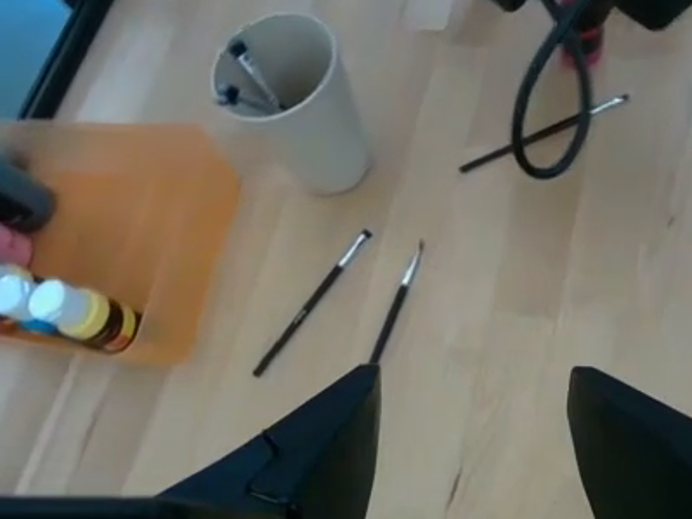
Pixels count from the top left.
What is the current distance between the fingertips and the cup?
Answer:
30.0 cm
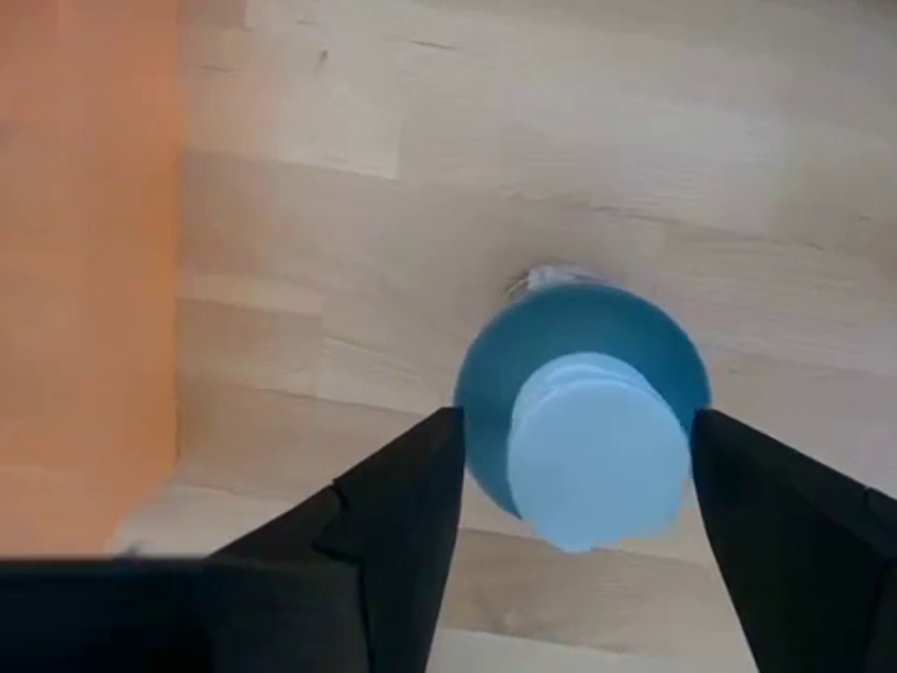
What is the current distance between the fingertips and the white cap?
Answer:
2.1 cm
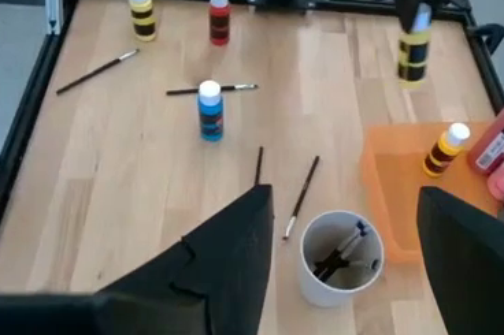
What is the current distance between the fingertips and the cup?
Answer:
38.8 cm
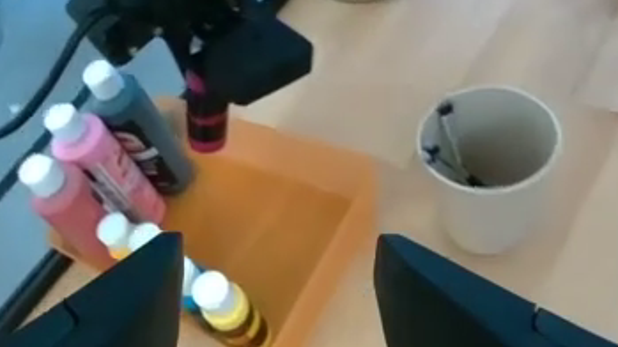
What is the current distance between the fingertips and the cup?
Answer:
35.0 cm
